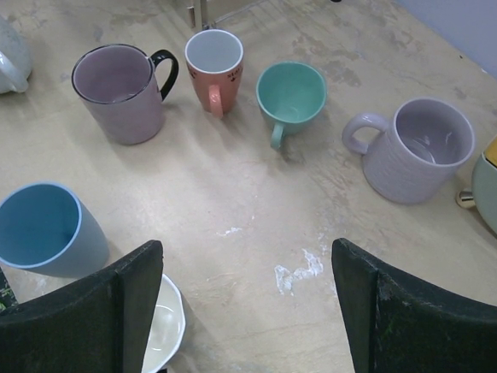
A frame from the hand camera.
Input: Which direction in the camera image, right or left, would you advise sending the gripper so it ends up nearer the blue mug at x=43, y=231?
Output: left
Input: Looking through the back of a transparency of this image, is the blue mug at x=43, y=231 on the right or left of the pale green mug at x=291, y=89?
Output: right
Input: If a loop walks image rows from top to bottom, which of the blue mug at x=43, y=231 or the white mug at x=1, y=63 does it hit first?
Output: the white mug
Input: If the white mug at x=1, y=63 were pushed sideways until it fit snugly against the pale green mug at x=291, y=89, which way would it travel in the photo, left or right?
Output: right
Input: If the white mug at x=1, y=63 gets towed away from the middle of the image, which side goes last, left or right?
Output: right
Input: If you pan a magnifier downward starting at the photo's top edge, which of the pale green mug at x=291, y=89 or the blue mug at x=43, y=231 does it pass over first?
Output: the pale green mug
